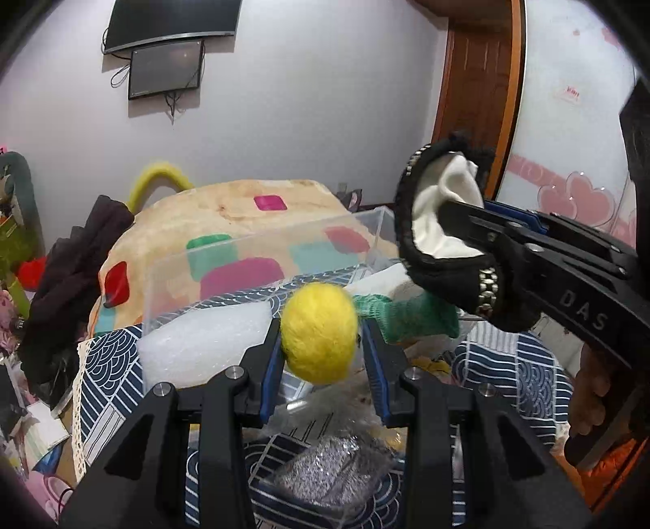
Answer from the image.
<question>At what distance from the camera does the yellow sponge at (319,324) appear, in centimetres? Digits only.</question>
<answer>9.7</answer>
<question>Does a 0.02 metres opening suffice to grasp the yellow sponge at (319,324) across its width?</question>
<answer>no</answer>
